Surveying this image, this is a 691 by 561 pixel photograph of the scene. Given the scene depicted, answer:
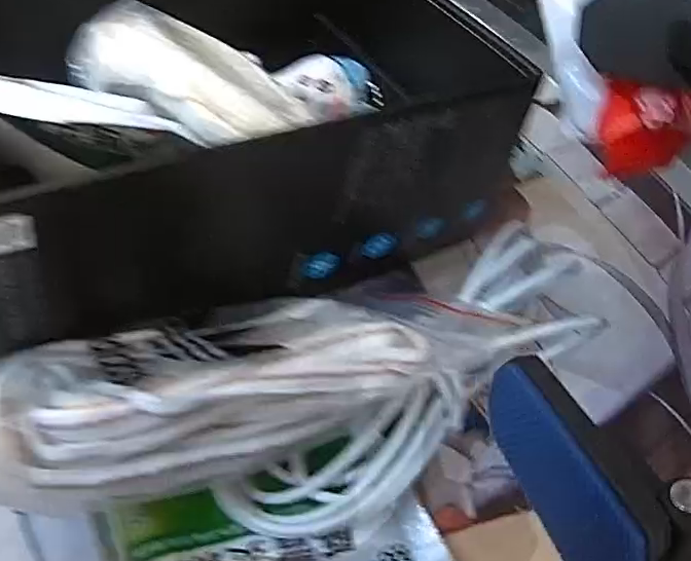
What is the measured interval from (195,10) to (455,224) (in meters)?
0.13

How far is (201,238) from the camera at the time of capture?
0.478ft

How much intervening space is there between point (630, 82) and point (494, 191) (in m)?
0.11

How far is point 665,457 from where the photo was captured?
19.1 centimetres

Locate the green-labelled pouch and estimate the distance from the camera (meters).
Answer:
(246, 543), 0.133 meters

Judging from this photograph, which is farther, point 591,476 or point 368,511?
point 368,511

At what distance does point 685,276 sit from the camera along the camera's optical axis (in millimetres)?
252

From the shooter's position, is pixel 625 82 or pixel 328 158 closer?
pixel 625 82

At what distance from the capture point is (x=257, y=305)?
7.10 inches

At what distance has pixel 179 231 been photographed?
14.0cm

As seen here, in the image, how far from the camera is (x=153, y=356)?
0.431 feet

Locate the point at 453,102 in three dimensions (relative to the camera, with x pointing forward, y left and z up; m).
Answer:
(0.166, -0.031, 0.047)

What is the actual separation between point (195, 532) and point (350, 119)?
0.335 ft

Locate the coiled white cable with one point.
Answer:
(332, 398)

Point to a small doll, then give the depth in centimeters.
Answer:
(324, 85), 23.2 centimeters

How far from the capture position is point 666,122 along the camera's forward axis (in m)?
0.11

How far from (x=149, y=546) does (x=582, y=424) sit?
96 mm

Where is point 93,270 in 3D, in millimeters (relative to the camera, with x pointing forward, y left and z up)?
(133, 56, 1)

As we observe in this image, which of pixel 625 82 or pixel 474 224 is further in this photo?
pixel 474 224

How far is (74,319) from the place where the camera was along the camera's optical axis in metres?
0.14
